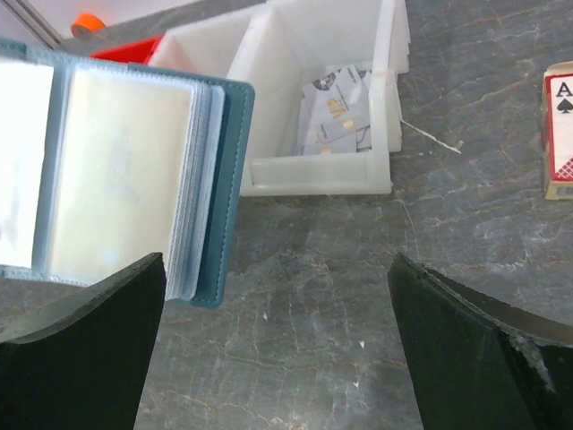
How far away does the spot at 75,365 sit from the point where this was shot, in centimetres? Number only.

8.2

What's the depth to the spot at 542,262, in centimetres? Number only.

22.8

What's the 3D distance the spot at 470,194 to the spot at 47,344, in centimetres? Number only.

26.3

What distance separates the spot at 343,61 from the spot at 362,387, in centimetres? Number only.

29.4

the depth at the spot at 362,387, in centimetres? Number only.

22.9

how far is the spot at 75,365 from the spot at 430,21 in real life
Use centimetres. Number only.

41.2

